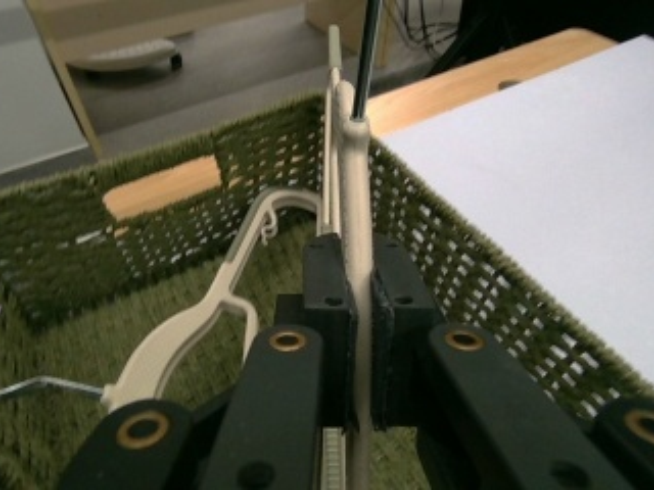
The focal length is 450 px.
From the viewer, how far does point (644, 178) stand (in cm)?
46.6

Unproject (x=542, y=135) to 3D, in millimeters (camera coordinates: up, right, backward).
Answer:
(123, 242, -509)

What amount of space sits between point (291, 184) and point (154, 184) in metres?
0.168

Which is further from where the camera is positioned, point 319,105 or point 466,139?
point 466,139

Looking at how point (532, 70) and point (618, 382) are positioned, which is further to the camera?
point (532, 70)

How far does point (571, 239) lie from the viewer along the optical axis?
1.330 ft

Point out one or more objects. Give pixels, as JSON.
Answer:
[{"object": "cream hanger", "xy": [354, 174]}]

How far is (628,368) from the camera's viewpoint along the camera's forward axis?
0.638 ft

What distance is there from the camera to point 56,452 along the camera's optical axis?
26.0cm

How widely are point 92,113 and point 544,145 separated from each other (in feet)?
5.154

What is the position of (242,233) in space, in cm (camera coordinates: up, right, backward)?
(0.8, -6.0, -31.0)

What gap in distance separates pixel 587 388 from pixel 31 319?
1.157 feet

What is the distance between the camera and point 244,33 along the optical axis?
2006 mm

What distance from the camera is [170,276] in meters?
0.351

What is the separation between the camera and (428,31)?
1908 millimetres

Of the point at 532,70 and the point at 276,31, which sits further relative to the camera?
the point at 276,31

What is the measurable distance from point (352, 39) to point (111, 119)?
1.023 metres

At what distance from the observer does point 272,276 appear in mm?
358
